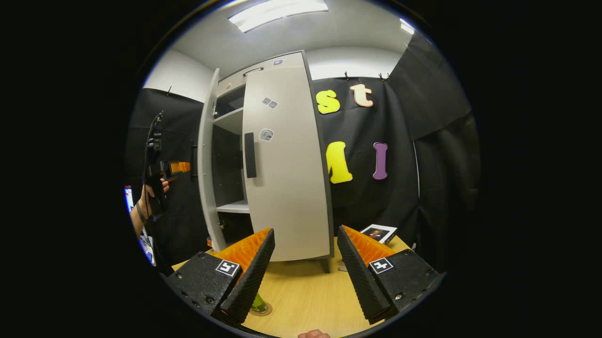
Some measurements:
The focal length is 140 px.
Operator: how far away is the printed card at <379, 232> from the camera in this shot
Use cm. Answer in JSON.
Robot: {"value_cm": 51.9}
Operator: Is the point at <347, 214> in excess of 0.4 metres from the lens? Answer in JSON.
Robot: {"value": true}
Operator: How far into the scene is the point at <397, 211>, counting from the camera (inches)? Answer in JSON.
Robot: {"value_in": 34.7}
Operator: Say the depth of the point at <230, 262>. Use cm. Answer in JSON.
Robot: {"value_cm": 7.0}
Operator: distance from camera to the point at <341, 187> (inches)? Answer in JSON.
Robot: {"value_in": 36.3}
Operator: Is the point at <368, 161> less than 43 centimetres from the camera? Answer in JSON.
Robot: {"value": false}
